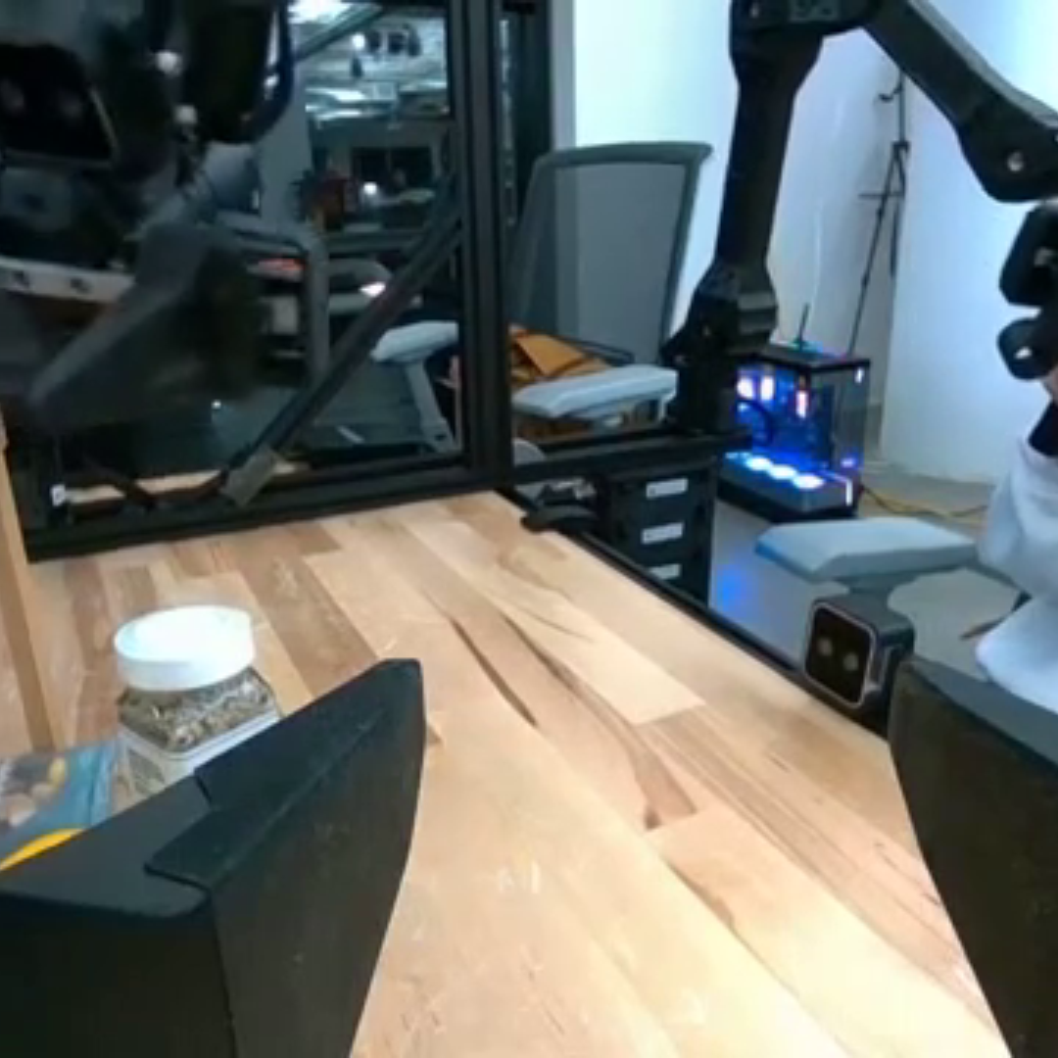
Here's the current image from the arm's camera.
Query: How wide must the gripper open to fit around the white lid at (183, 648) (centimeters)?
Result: about 4.3 centimeters
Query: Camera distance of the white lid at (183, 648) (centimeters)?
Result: about 31.7 centimeters
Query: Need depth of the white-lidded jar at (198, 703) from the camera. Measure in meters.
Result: about 0.316 meters
